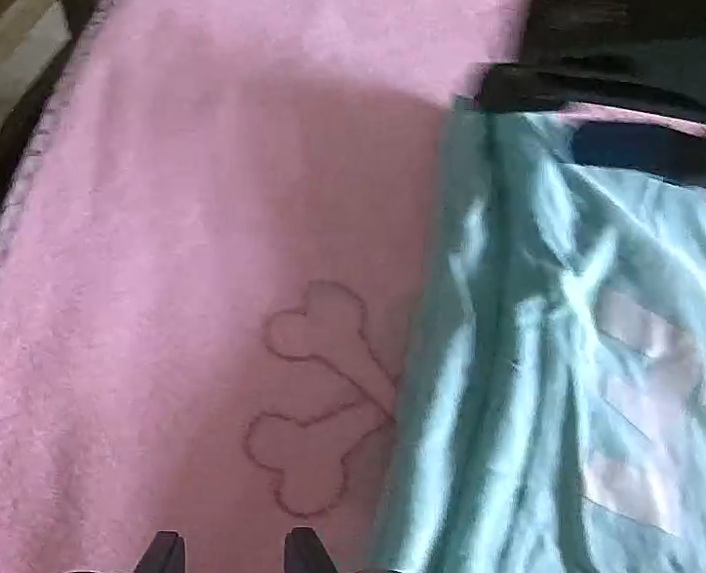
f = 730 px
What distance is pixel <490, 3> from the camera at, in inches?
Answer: 14.2
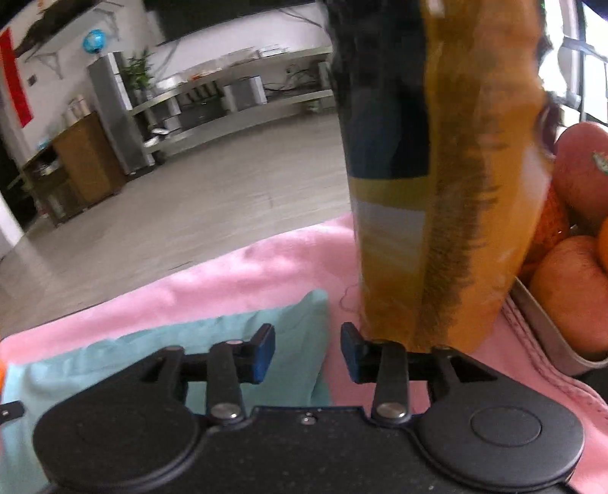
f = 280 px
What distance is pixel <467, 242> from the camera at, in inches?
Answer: 3.8
